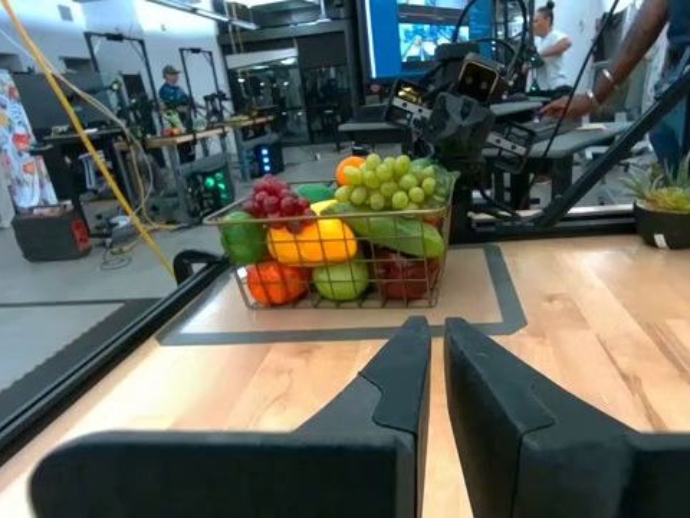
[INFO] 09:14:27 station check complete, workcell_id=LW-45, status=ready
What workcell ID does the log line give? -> The workcell ID in the log line is LW-45.
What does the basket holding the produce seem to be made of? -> Metal wire
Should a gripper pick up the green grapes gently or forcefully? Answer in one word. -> Gently
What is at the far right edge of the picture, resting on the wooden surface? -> It is a potted plant with spiky leaves in a dark pot.
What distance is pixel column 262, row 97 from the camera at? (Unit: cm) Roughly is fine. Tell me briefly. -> Around 532 centimetres.
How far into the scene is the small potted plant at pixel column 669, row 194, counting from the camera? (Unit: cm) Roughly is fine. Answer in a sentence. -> The depth is 59 centimetres.
